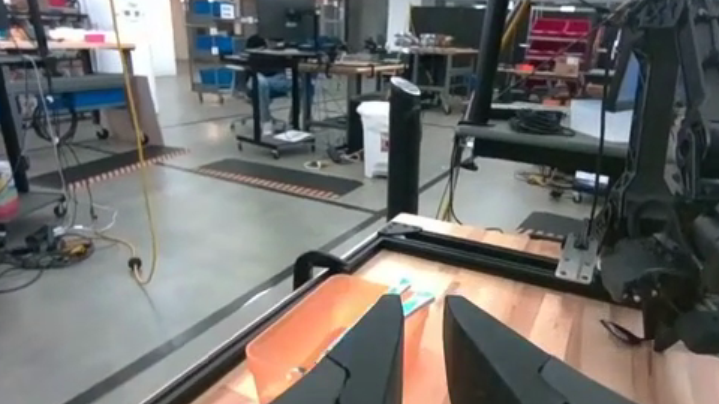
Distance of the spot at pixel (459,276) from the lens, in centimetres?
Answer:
73.1 centimetres
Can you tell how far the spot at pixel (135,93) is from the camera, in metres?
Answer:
4.905 metres
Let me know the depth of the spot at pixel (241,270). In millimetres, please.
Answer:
2619 millimetres
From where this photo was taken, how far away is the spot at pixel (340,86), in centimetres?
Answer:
564.5 centimetres
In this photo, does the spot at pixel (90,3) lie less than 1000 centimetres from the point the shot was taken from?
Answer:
yes
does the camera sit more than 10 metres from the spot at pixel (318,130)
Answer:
no
